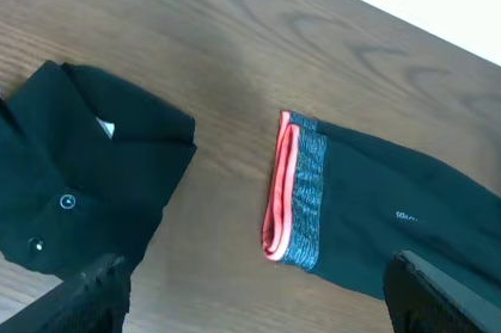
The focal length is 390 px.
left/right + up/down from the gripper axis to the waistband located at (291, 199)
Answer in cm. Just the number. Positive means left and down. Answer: [-3.5, 17.8]
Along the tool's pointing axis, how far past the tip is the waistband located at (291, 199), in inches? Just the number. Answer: 10.9
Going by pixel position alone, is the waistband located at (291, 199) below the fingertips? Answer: no
